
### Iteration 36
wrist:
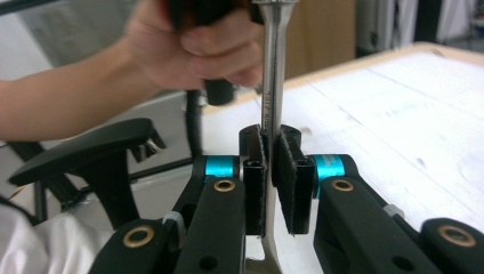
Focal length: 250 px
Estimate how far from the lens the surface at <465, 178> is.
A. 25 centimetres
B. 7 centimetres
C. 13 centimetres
A

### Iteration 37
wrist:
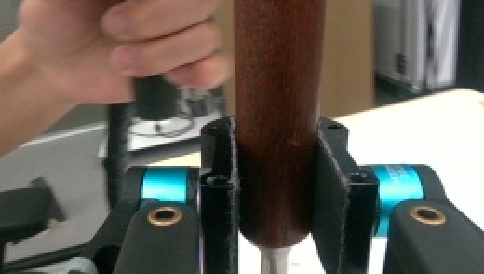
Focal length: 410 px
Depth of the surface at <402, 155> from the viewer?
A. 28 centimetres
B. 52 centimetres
B
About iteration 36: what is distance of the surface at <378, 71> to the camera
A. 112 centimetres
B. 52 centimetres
B
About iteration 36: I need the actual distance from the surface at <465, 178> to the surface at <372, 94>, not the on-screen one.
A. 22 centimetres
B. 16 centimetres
A

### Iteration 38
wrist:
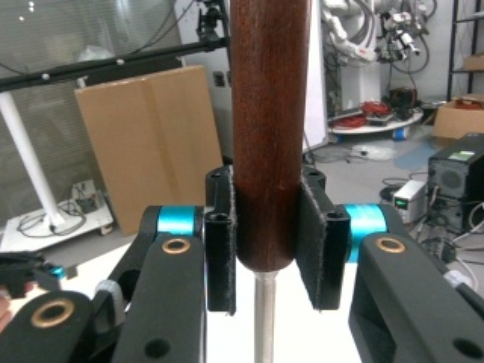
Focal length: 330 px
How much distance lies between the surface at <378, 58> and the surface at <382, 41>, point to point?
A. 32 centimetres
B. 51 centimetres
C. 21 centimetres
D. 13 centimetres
D
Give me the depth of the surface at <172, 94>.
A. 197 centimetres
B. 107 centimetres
A
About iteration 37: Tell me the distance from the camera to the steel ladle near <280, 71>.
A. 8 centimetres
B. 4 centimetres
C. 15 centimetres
A
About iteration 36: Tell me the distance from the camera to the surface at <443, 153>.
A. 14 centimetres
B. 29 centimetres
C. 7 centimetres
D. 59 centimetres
B
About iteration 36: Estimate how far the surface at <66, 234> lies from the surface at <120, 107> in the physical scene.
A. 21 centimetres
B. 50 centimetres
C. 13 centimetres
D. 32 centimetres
A
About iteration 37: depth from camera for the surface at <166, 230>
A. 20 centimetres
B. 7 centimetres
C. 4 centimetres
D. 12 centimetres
B
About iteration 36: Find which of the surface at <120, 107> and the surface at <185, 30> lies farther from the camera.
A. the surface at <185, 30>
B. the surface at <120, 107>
B
